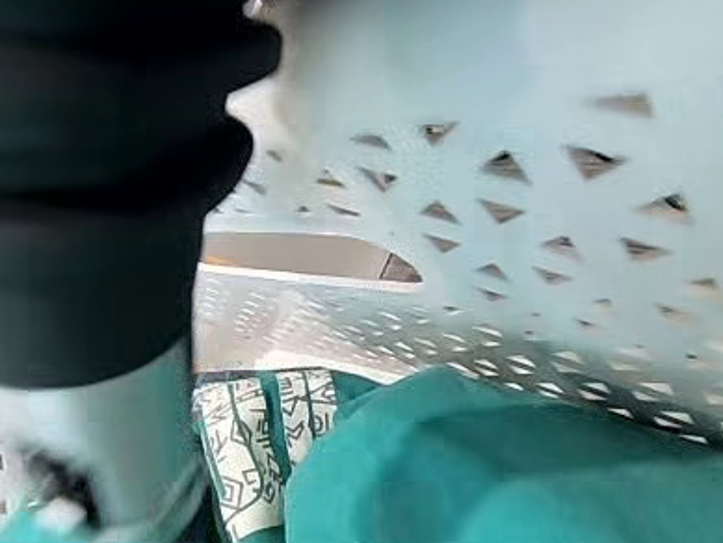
Input: How far away does the spot at [554, 508] sit from the point where this was shot? [millimeters] A rough figure will do. Write numbers in words.
Output: One hundred ten millimetres
Input: What's the depth of the spot at [549, 220] in this frame? [millimeters] A rough figure will do. Write numbers in words.
Output: Eighty-three millimetres
Input: Between the spot at [649, 317] and the spot at [58, 287], what's closest to the camera?
Output: The spot at [58, 287]
